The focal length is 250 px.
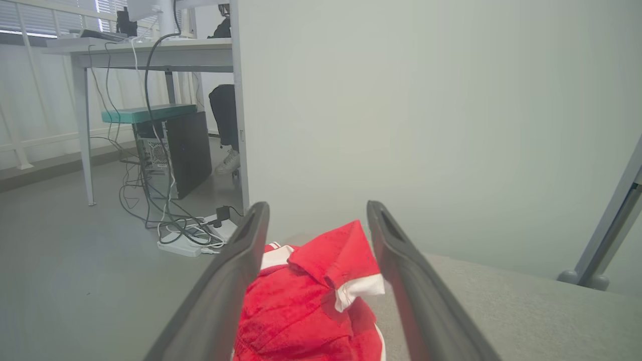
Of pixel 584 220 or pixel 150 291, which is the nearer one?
pixel 584 220

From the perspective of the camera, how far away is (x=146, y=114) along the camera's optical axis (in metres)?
1.05

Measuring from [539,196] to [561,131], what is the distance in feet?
0.52

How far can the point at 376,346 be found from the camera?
216 millimetres

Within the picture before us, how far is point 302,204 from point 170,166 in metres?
0.81

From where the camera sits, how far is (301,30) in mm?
615

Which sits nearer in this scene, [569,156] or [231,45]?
[569,156]

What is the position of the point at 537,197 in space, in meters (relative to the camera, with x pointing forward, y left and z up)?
(0.592, -0.533, -0.014)

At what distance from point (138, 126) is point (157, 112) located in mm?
105

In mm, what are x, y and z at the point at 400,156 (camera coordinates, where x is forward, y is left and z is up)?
(656, -209, 93)

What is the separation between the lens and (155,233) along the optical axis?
45.14 inches

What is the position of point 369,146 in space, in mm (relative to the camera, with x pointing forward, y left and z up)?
(669, -130, 122)

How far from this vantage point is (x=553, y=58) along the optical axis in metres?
0.50

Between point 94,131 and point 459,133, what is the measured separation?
93.70 inches

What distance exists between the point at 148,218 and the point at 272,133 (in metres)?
0.97

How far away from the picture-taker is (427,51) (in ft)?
1.84

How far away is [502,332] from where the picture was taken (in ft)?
0.97

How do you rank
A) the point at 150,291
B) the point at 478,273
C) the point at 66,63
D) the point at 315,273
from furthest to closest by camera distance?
1. the point at 66,63
2. the point at 150,291
3. the point at 478,273
4. the point at 315,273

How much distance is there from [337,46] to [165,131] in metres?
0.91

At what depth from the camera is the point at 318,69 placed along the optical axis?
25.08 inches

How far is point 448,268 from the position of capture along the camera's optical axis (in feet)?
1.37

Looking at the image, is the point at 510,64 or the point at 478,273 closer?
the point at 478,273

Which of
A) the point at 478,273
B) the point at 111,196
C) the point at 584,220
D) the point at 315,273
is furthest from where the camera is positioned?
the point at 111,196
